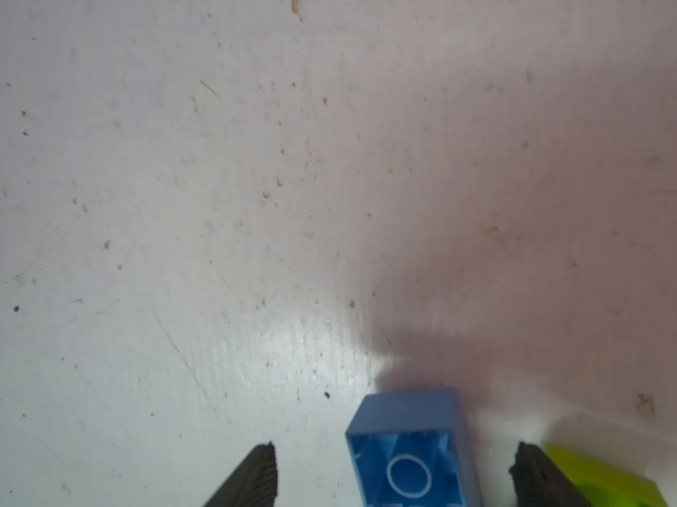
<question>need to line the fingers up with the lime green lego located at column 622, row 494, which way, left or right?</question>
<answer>Right.</answer>
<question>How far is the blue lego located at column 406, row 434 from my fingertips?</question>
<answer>0.015 m.</answer>
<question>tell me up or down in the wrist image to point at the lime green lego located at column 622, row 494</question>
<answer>Down.</answer>
